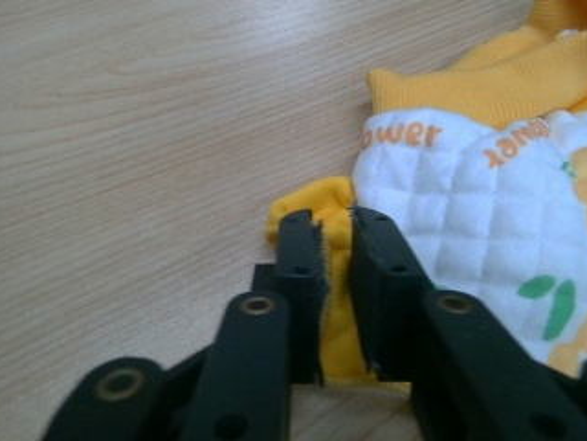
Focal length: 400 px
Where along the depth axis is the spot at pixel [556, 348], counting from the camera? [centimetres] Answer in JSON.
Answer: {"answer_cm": 8.5}
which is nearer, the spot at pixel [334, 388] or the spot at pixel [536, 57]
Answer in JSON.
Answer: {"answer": "spot at pixel [334, 388]"}
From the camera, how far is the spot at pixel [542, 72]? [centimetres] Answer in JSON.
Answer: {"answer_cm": 12.7}
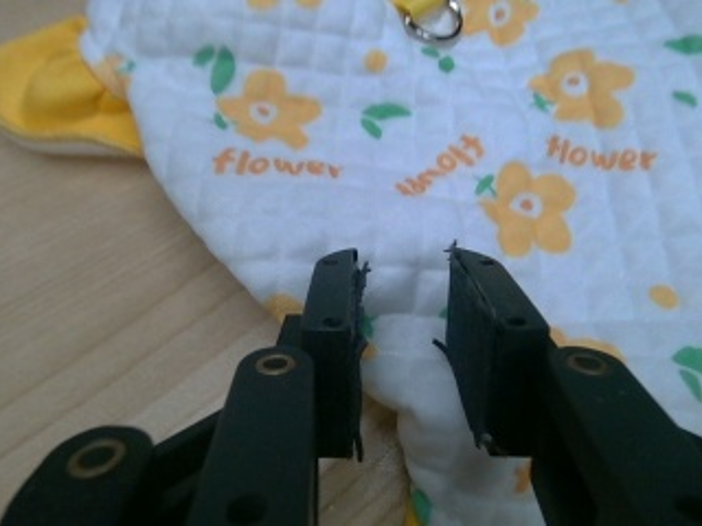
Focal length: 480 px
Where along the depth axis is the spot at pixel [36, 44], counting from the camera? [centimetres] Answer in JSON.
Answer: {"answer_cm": 15.1}
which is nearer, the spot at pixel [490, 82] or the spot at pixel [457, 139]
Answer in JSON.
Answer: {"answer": "spot at pixel [457, 139]"}
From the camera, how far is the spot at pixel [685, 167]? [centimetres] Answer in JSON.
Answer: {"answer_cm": 12.7}
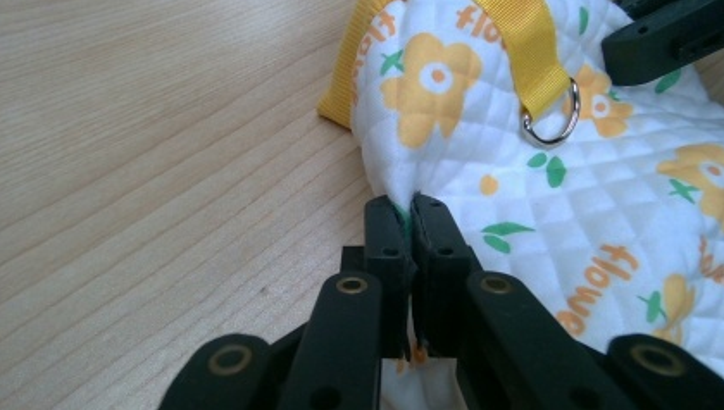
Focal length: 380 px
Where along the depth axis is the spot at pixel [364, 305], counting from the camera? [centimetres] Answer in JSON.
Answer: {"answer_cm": 6.3}
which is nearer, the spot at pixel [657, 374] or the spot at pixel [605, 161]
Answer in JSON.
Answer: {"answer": "spot at pixel [657, 374]"}
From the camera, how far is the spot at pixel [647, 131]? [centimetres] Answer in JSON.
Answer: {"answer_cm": 11.4}
